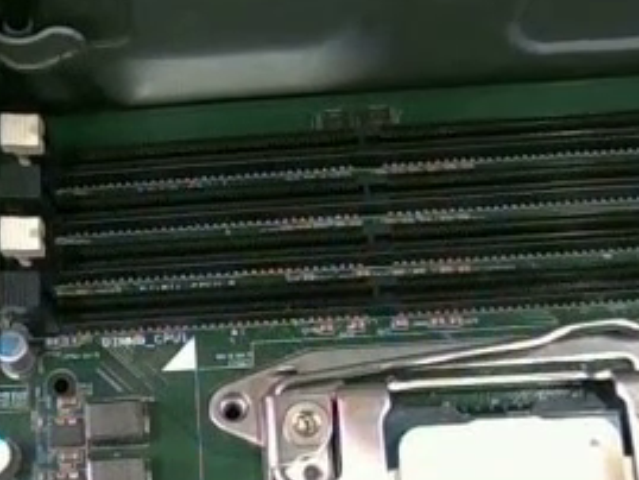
Query: In this picture, how far from the camera is the cpu cover at (521, 386) (cm)?
Result: ~17 centimeters
Query: Find the distance between point (424, 279) and the camera. Give it in cm.
Result: ~18 centimeters
Query: Need depth of point (540, 243) from the camera. Give it in cm.
Result: ~19 centimeters
Query: What is the depth value of point (333, 395) (cm)?
Result: ~17 centimeters
Query: depth of point (343, 67)
Give it in cm.
Result: ~19 centimeters
